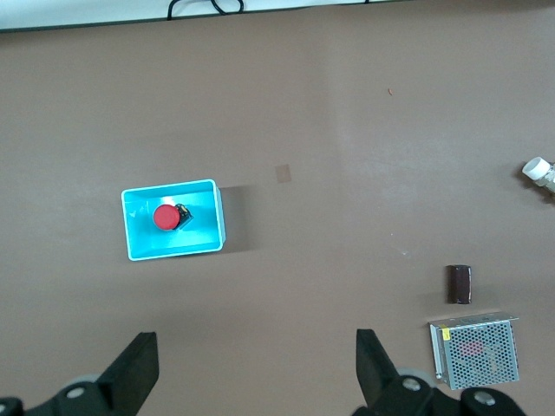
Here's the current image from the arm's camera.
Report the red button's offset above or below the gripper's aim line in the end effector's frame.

up 2.9 cm

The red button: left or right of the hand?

left

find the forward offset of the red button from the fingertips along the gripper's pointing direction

33.2 cm

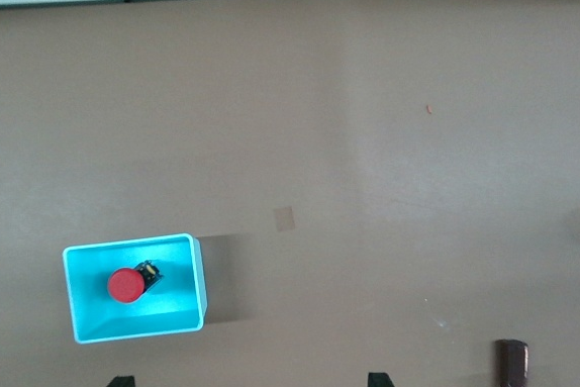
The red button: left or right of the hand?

left

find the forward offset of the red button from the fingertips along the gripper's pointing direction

25.5 cm

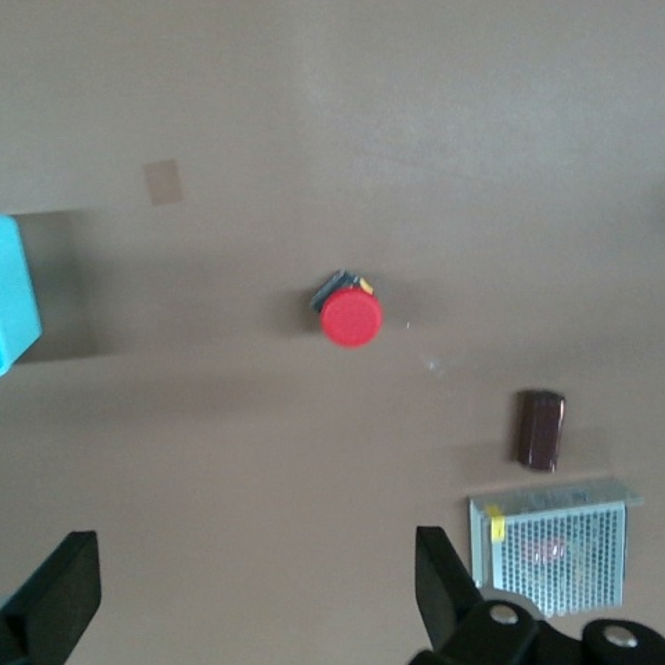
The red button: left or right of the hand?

right

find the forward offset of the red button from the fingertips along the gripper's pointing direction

17.6 cm

